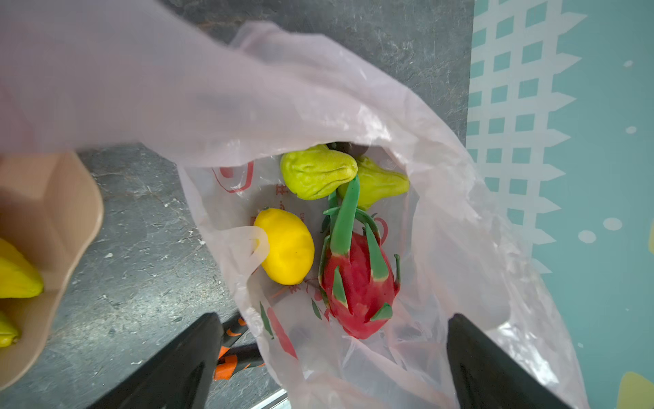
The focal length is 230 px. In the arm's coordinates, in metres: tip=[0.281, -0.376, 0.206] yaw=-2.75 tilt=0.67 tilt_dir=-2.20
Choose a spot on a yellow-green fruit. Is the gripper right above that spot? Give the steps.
Yellow-green fruit: at (316, 169)
Going straight down, the gripper lands at: (248, 246)
Error right in the image ≈ 0.076 m
Error up in the image ≈ 0.058 m
Image right, in the arm's axes = (cos(yaw), sin(yaw)) = (cos(-2.75), sin(-2.75)) = (-0.924, -0.382)
Image up, in the arm's axes = (-sin(yaw), cos(yaw)) = (0.382, -0.924)
Move = error right × image right + error up × image up = 0.076 × (-0.924, -0.382) + 0.058 × (0.382, -0.924) = (-0.048, -0.083) m
Goal = tip + move = (0.281, -0.376) + (-0.048, -0.083) = (0.233, -0.459) m
Length of the move = √((-0.048)² + (-0.083)²) = 0.096 m
Lined up (within 0.02 m)? 0.096 ≥ 0.02, so no
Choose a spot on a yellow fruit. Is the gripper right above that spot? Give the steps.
Yellow fruit: at (287, 263)
Going straight down, the gripper lands at: (248, 246)
Error right in the image ≈ 0.040 m
Error up in the image ≈ -0.028 m
Image right, in the arm's axes = (cos(yaw), sin(yaw)) = (cos(-2.75), sin(-2.75)) = (-0.924, -0.382)
Image up, in the arm's axes = (-sin(yaw), cos(yaw)) = (0.382, -0.924)
Move = error right × image right + error up × image up = 0.040 × (-0.924, -0.382) + (-0.028) × (0.382, -0.924) = (-0.048, 0.011) m
Goal = tip + move = (0.281, -0.376) + (-0.048, 0.011) = (0.233, -0.365) m
Length of the move = √((-0.048)² + 0.011²) = 0.049 m
Lined up (within 0.02 m)? 0.049 ≥ 0.02, so no
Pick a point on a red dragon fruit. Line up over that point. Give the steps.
Red dragon fruit: at (359, 284)
Going straight down, the gripper lands at: (248, 246)
Error right in the image ≈ 0.119 m
Error up in the image ≈ -0.064 m
Image right, in the arm's axes = (cos(yaw), sin(yaw)) = (cos(-2.75), sin(-2.75)) = (-0.924, -0.382)
Image up, in the arm's axes = (-sin(yaw), cos(yaw)) = (0.382, -0.924)
Move = error right × image right + error up × image up = 0.119 × (-0.924, -0.382) + (-0.064) × (0.382, -0.924) = (-0.134, 0.014) m
Goal = tip + move = (0.281, -0.376) + (-0.134, 0.014) = (0.147, -0.362) m
Length of the move = √((-0.134)² + 0.014²) = 0.135 m
Lined up to begin with (within 0.02 m)? 0.135 ≥ 0.02, so no
